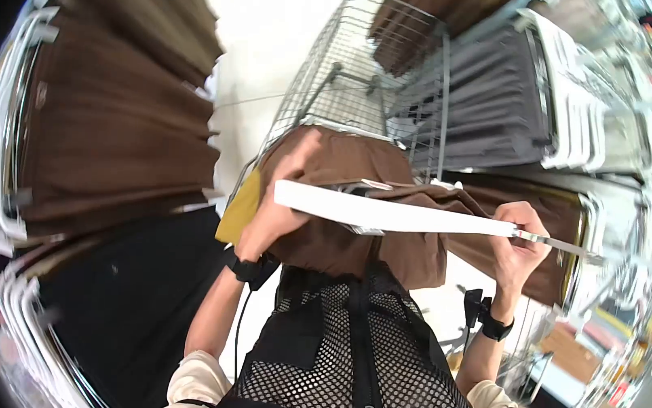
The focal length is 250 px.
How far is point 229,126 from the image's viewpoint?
132.2cm

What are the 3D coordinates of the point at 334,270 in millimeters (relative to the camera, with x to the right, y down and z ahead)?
(16, 129, 473)

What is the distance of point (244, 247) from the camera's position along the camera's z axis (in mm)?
336

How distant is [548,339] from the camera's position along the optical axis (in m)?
1.039

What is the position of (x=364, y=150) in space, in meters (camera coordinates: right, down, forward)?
(0.111, -0.158, 0.717)

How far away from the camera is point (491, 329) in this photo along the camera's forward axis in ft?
0.911

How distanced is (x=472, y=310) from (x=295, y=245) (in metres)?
0.336

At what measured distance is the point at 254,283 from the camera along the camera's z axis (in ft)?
1.238

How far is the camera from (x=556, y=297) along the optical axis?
430mm

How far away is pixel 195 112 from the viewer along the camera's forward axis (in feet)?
2.571

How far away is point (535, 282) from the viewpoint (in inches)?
20.64

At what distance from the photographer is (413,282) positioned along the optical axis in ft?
1.683

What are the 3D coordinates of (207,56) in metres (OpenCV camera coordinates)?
(-0.494, -0.602, 0.805)
